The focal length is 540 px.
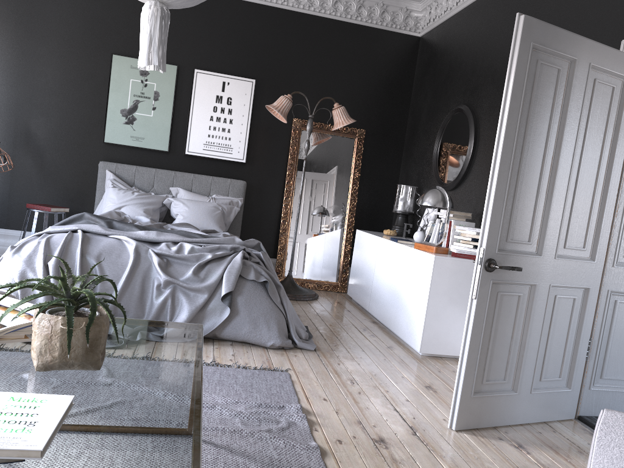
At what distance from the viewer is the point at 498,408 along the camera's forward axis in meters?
3.28

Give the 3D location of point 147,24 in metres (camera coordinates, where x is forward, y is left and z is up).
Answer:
(3.15, 0.96, 1.28)

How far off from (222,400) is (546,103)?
2.53 meters

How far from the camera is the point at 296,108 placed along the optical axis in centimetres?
705

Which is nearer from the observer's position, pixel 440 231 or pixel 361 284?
pixel 440 231

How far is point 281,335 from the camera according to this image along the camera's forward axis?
14.0ft

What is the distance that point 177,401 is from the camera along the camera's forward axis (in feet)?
5.46

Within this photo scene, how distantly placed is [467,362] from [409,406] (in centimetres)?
56

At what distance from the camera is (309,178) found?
23.3ft

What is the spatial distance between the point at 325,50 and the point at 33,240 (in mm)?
4390

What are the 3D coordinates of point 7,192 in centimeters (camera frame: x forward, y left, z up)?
(650, 367, 62)

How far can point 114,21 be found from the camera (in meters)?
6.51

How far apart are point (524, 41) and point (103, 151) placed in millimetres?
5259

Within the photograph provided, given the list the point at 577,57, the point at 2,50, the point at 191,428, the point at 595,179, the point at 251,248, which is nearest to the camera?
the point at 191,428

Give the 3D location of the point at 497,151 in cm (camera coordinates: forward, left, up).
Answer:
(301, -104, 52)

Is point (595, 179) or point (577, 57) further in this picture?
point (595, 179)

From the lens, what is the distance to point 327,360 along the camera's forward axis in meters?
4.17

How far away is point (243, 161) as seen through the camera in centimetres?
695

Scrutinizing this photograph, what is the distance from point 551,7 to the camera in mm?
4420

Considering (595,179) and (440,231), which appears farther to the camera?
(440,231)

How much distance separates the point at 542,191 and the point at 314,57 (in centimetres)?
456

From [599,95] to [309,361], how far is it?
2641 mm

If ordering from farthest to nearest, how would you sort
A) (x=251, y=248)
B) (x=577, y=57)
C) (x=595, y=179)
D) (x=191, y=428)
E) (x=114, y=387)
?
(x=251, y=248) → (x=595, y=179) → (x=577, y=57) → (x=114, y=387) → (x=191, y=428)
